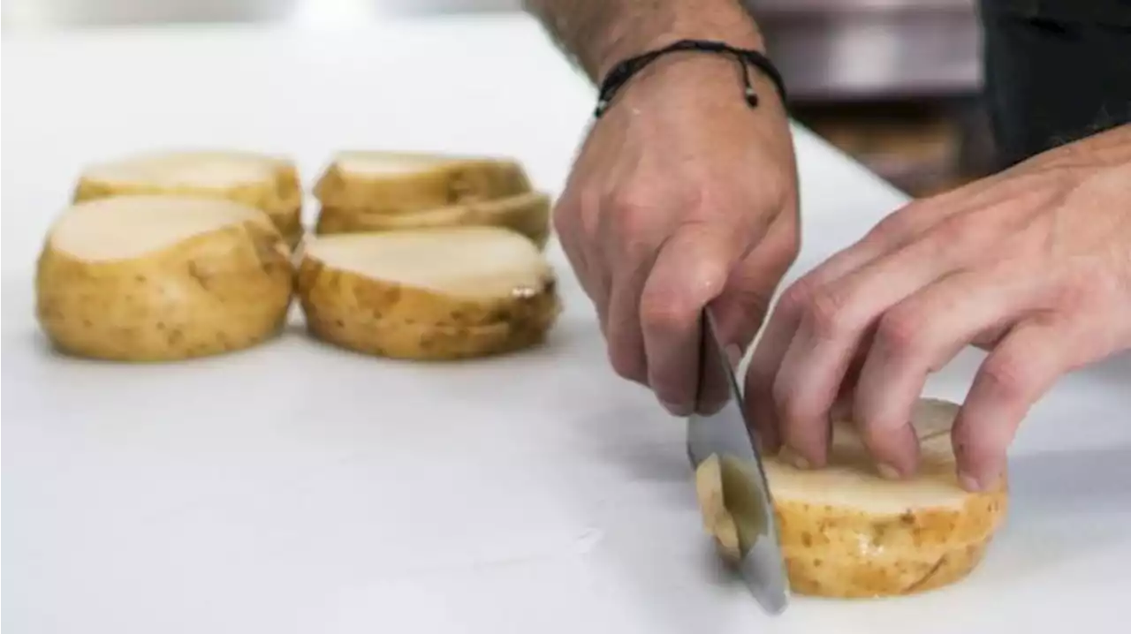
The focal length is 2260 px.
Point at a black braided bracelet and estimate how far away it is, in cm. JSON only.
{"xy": [698, 47], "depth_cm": 93.4}
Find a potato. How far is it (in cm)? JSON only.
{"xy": [869, 517], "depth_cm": 74.8}
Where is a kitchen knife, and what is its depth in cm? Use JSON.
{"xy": [738, 472], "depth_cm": 76.8}
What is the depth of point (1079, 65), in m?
1.120
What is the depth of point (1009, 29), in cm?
116.9
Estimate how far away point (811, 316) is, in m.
0.764
